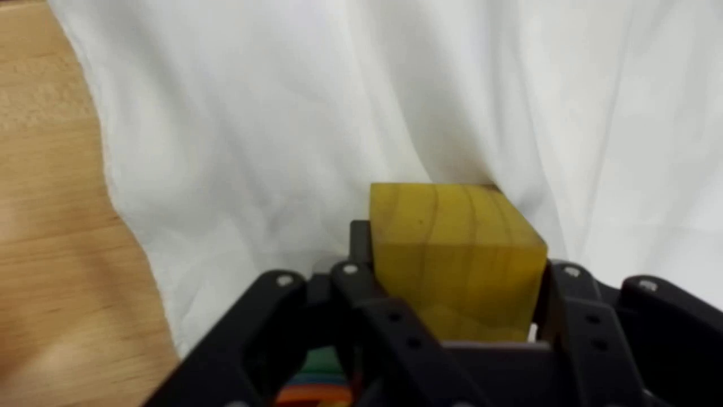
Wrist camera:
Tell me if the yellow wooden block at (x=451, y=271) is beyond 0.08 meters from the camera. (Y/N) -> Y
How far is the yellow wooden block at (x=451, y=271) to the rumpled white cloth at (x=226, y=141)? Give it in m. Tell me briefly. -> Estimated: 0.109 meters.
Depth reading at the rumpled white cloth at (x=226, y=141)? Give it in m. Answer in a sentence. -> That's 0.177 meters.
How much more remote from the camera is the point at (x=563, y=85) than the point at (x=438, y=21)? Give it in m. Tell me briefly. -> About 0.031 meters.
